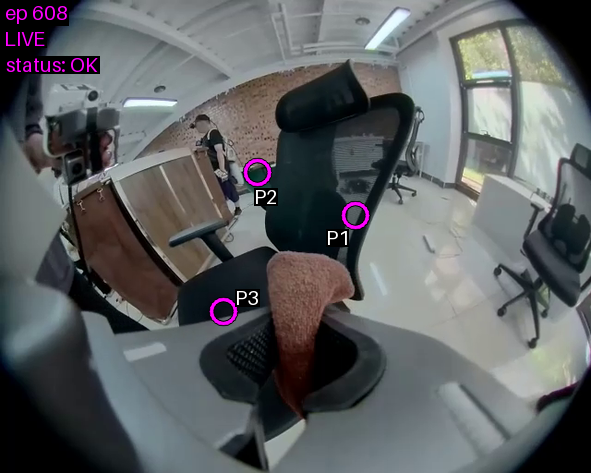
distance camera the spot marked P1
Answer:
31.1 cm.
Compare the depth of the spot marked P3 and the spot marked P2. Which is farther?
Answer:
The spot marked P2.
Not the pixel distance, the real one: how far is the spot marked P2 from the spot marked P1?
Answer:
267.6 cm.
